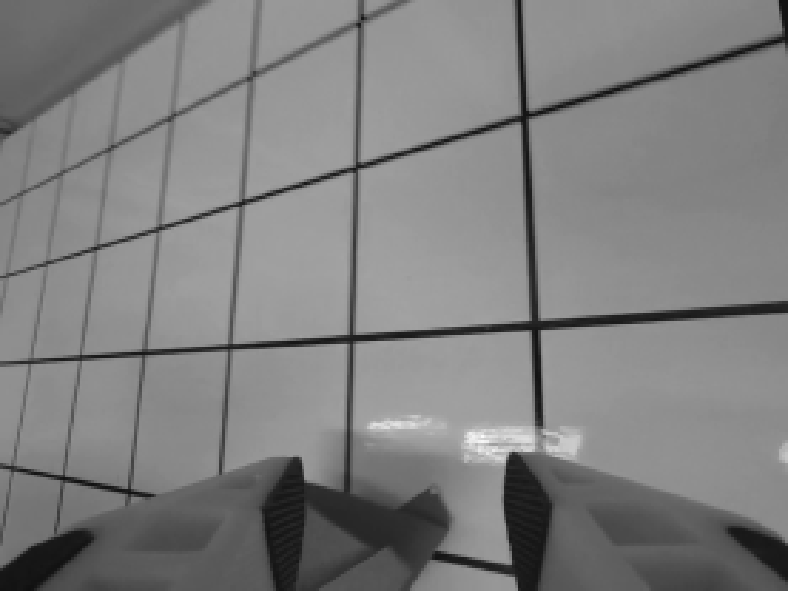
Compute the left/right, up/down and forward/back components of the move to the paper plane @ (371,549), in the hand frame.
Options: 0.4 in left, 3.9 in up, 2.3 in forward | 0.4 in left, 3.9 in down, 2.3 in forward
0.4 in left, 3.9 in down, 2.3 in forward
